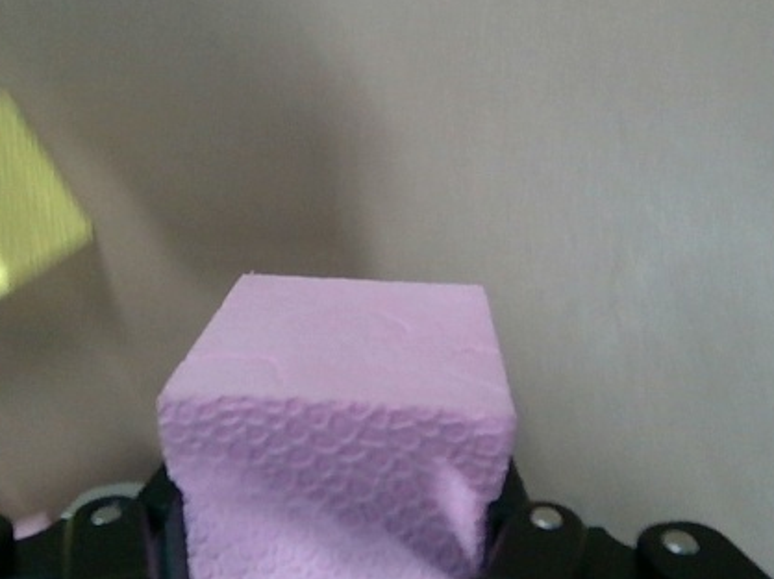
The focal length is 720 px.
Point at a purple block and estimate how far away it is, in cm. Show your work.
Position in the image: (339, 409)
Opposite edges: (165, 457), (508, 457)
Apparent size = 508 - 165 = 343 px
Actual size ≈ 5.8 cm
Depth = focal length × actual size / apparent size = 720 × 5.8 / 343 = 12.2 cm
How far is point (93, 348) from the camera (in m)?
0.28
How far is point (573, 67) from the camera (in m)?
0.25
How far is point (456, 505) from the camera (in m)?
0.12
